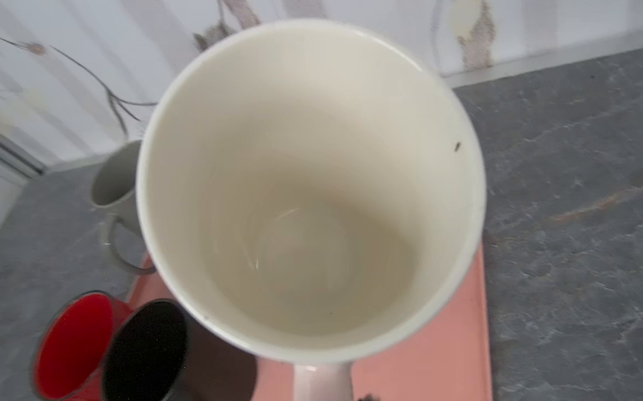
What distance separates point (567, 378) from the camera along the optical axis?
249 millimetres

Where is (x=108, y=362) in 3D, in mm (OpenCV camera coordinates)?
(-162, 116, 278)

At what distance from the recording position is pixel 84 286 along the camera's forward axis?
1.593 ft

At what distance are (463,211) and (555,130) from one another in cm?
33.3

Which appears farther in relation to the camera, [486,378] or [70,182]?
[70,182]

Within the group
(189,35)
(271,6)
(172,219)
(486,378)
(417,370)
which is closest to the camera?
(172,219)

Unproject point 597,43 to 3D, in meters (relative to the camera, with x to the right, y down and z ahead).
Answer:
(0.305, -0.161, 0.413)

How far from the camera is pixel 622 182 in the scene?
306 mm

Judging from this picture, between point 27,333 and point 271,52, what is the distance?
0.566 meters

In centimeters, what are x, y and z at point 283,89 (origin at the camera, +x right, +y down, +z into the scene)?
(-1.1, -3.0, 10.9)

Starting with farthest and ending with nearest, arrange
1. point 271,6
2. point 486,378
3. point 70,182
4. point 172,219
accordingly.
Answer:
1. point 70,182
2. point 271,6
3. point 486,378
4. point 172,219

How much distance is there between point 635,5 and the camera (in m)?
0.388

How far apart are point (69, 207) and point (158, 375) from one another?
1.366 feet

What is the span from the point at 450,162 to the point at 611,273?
10.35 inches

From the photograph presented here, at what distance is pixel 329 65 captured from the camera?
0.346 feet

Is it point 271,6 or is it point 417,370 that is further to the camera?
point 271,6

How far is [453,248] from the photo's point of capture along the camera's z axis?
8.8cm

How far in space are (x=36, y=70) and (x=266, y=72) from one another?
24.89 inches

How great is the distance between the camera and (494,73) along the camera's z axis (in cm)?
44.4

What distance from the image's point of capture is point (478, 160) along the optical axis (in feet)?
0.291

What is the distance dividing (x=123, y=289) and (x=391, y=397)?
35.1cm

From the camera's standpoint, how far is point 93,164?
646 millimetres

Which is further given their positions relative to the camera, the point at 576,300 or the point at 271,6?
the point at 271,6
